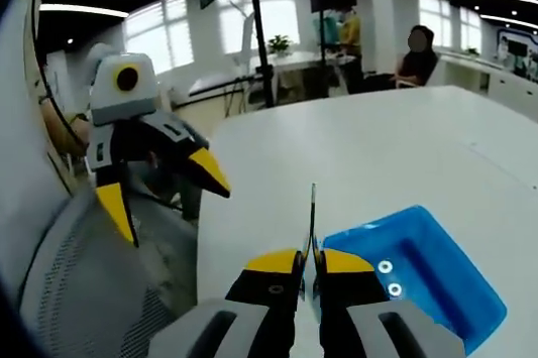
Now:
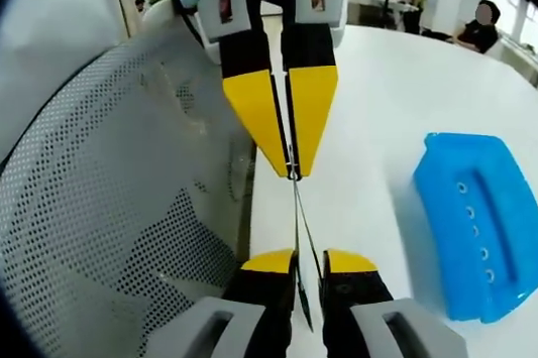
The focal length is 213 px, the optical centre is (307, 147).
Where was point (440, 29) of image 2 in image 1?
[383, 69]
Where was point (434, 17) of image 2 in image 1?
[375, 58]
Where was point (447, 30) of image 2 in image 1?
[390, 68]
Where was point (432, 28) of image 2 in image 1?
[376, 70]
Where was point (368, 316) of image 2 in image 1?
on the gripper
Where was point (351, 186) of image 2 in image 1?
hidden
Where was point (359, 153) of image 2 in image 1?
hidden
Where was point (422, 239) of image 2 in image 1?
hidden
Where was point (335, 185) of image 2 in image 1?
hidden
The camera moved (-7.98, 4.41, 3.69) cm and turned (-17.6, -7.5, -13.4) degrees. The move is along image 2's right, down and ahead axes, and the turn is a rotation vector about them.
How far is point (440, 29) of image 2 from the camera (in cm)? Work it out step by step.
In image 1: (383, 69)
Lens distortion: too large to triangulate
Depth by eye: about 305.3 cm
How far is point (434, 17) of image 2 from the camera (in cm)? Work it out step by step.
In image 1: (375, 58)
Lens distortion: too large to triangulate
Depth by eye: about 313.3 cm
